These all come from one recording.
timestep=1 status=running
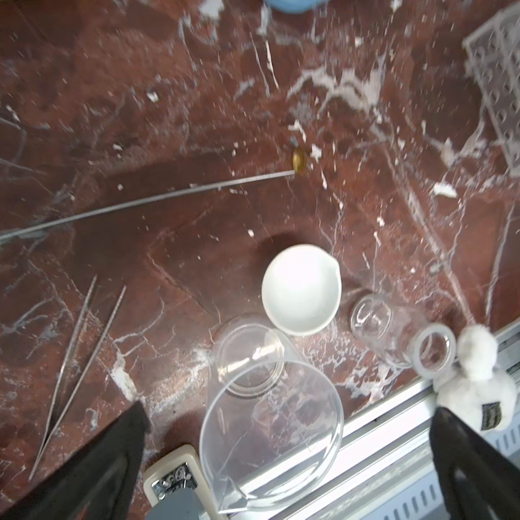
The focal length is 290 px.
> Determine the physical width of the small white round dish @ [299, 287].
0.065 metres
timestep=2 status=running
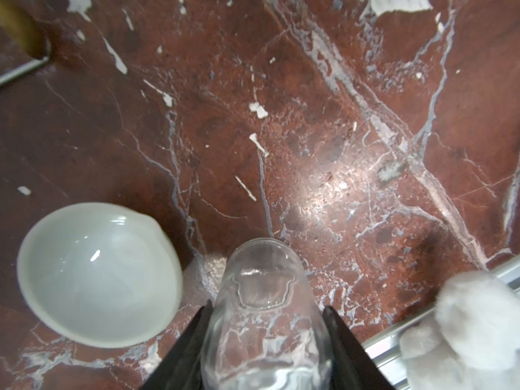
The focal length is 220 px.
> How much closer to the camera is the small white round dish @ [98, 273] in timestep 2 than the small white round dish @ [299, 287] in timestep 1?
0.131 metres
